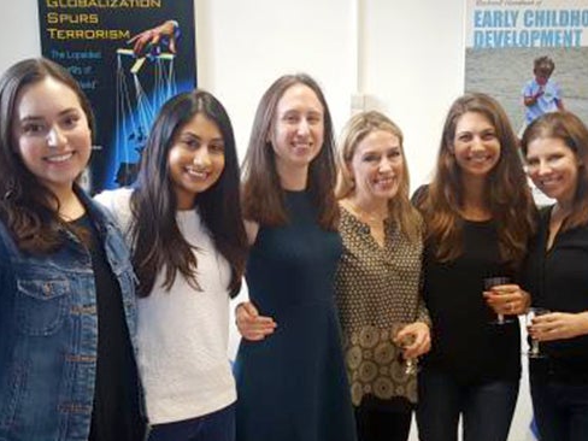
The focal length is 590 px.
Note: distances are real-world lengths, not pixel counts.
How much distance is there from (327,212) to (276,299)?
0.30 m

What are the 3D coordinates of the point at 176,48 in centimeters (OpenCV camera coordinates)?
(-59, -86, 293)

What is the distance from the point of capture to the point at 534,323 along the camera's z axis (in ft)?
5.49

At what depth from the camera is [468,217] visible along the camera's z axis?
183cm

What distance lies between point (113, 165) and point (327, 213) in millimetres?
1625

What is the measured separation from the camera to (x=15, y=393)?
1094 mm

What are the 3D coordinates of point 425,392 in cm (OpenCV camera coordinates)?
(41, 53, 182)

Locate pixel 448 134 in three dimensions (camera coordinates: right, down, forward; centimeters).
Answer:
(50, -28, 189)

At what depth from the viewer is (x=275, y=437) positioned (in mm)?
1648

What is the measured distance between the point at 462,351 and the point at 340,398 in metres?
0.40

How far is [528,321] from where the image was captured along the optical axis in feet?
5.71

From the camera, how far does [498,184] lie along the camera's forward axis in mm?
1847

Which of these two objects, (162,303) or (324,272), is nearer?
(162,303)

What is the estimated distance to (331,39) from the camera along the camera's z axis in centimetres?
297

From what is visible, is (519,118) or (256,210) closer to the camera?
(256,210)

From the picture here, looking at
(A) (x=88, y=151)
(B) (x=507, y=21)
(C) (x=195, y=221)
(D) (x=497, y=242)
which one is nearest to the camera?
(A) (x=88, y=151)

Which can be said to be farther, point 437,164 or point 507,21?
point 507,21

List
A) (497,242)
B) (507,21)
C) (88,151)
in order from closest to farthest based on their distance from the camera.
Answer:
(88,151)
(497,242)
(507,21)

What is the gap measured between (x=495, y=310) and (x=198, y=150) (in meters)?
0.98

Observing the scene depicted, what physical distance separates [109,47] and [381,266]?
1945mm

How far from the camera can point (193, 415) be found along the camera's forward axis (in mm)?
1403

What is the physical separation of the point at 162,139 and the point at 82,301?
0.48 meters

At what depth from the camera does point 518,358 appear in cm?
180
